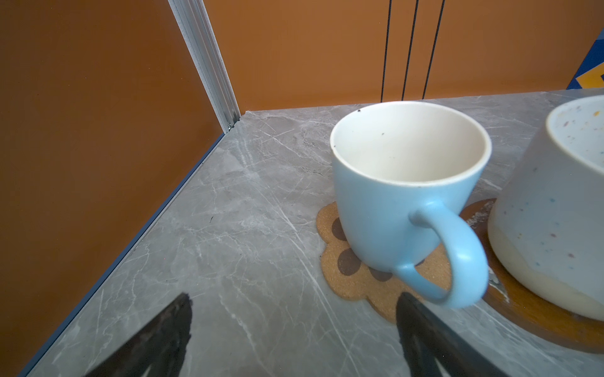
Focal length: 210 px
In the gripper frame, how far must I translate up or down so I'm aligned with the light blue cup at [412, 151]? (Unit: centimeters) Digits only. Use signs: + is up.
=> 3.8
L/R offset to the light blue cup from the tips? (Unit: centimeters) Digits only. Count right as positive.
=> 9.0
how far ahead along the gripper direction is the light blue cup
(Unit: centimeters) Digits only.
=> 9.0
